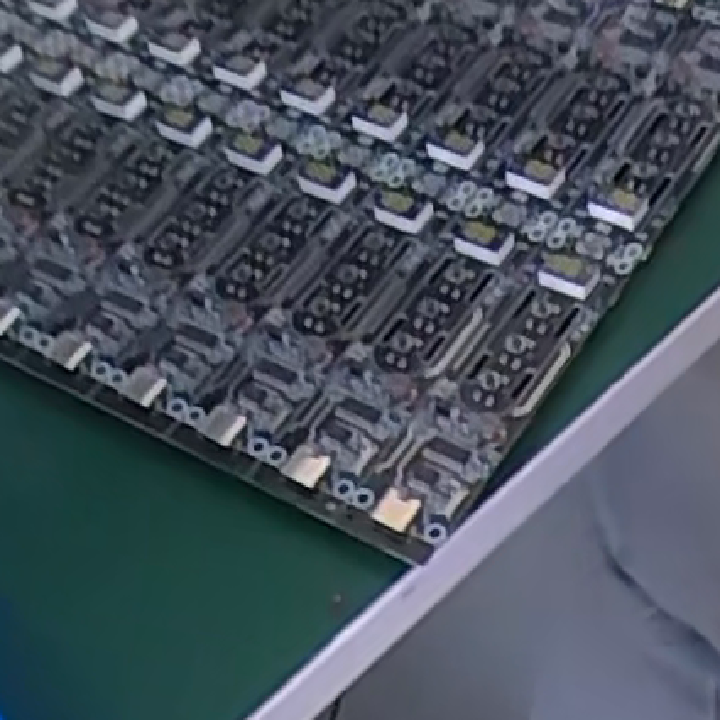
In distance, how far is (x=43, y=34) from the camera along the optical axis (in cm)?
38.6

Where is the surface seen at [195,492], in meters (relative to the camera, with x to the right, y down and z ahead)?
(-0.037, 0.030, 0.282)

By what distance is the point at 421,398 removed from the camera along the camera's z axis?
281 millimetres

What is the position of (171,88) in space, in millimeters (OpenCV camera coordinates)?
(-52, -74, 361)

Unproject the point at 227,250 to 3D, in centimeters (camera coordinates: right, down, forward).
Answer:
(-3.3, -2.6, 31.9)

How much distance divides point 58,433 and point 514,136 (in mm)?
138

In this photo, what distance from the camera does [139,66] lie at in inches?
14.59

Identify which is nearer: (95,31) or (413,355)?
(413,355)

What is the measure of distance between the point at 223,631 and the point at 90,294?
9.5cm

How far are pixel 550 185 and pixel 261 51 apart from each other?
0.325ft

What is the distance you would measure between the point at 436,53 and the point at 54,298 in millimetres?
124

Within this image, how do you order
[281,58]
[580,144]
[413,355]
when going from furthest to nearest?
[281,58]
[580,144]
[413,355]

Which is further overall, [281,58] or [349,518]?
[281,58]

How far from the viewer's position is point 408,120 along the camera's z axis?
336 millimetres

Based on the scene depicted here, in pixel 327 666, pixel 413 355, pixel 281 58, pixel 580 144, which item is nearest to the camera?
pixel 327 666

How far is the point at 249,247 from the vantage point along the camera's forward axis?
318 millimetres

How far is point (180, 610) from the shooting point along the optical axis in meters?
0.278

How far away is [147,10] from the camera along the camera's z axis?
0.385 metres

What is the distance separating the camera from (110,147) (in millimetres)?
350

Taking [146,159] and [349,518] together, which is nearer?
[349,518]

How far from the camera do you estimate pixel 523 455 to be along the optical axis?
0.274 meters

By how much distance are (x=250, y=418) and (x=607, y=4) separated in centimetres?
16.1

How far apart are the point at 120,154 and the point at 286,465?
0.381ft
